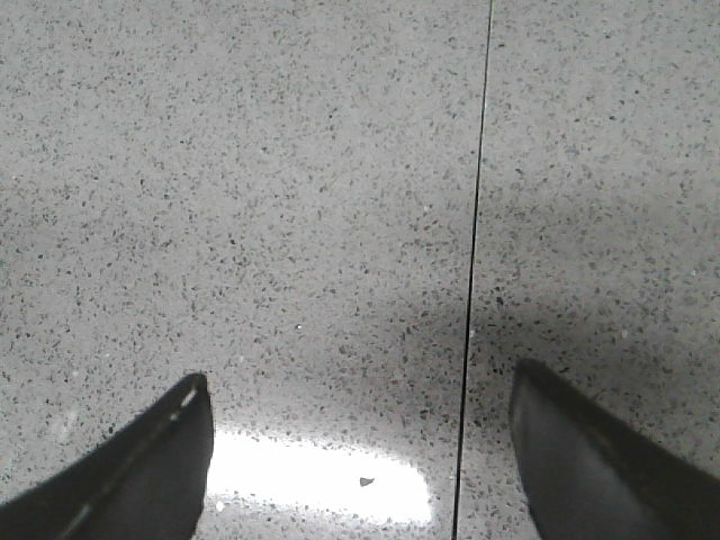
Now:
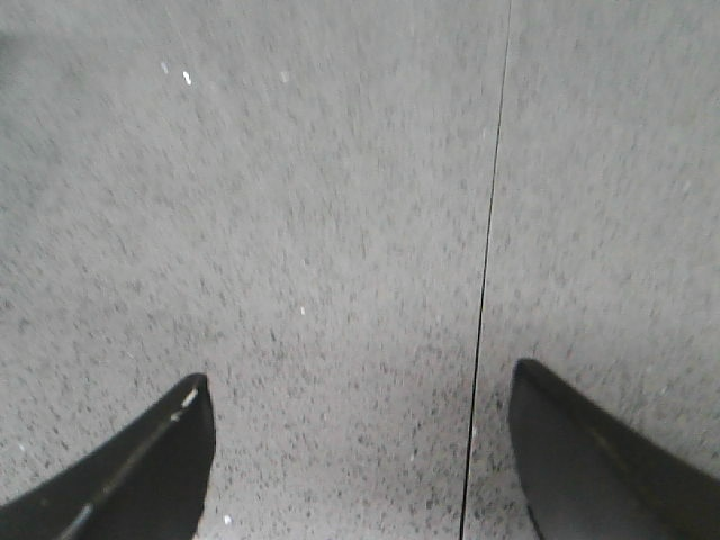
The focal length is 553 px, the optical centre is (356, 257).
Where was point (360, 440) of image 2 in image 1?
[341, 349]
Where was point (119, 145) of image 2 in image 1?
[25, 19]
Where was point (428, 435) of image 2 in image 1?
[418, 341]
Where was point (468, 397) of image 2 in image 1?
[463, 295]
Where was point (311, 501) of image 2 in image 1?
[289, 420]
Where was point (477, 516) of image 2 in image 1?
[477, 425]
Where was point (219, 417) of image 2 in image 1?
[177, 335]
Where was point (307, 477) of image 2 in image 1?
[284, 395]
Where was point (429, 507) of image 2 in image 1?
[422, 419]
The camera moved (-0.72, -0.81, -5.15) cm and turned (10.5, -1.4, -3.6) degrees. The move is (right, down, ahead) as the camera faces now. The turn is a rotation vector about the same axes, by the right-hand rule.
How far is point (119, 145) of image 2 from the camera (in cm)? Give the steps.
Same point in image 1: (25, 19)
Lens distortion: small
Corrected for the turn = (25, 19) rotated by (-10.5, 1.4, 3.6) degrees = (74, 116)
Disparity in x = 74 − 119 = -45 px
Pixels from centre = 74 − 356 = -282 px
Depth = (focal length × move right − pixels from centre × move ahead) / disparity = (553 × (-0.72) − (-282) × (-5.15)) / (-45) = (-398.16 − 1452.3) / (-45) = -1850.46 / (-45) = 41.1 cm
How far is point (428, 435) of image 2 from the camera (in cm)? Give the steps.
Same point in image 1: (418, 341)
Lens distortion: small
Corrected for the turn = (418, 341) rotated by (-10.5, 1.4, 3.6) degrees = (426, 454)
Disparity in y = 454 − 435 = 19 px
Pixels from centre = 454 − 257 = 197 px
Depth = (focal length × move down − pixels from centre × move ahead) / disparity = (553 × (-0.81) − 197 × (-5.15)) / 19 = (-447.93 − (-1014.55)) / 19 = 566.62 / 19 = 29.8 cm
